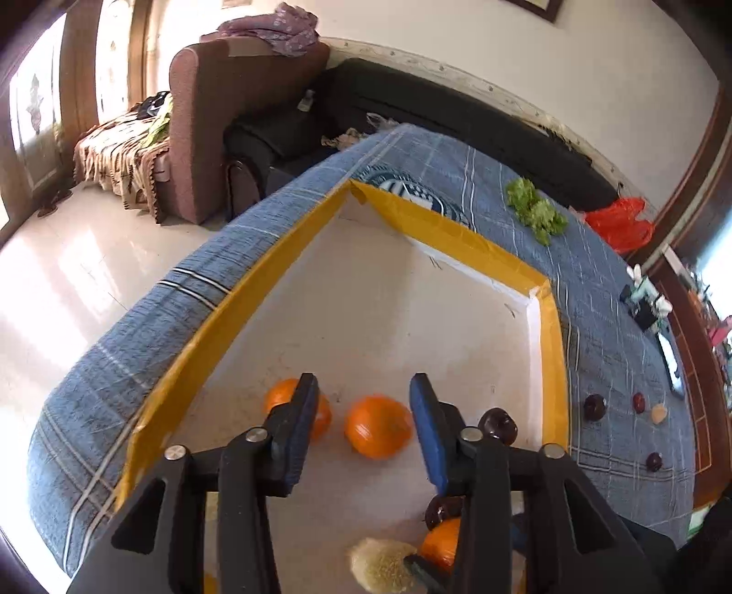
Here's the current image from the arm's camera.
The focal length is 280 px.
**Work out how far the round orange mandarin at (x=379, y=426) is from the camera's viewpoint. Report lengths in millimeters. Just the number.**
126

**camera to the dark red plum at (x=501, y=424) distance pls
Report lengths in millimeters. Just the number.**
153

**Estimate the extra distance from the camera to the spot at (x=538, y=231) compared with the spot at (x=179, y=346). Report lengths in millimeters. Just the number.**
240

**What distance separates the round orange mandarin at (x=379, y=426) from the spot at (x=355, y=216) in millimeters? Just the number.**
195

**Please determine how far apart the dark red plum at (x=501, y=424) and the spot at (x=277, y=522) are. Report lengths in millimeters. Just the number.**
144

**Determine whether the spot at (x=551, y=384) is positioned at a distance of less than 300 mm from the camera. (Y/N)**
Y

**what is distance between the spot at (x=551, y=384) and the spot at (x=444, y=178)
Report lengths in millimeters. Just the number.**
343

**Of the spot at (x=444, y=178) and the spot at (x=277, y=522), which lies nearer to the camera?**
spot at (x=277, y=522)

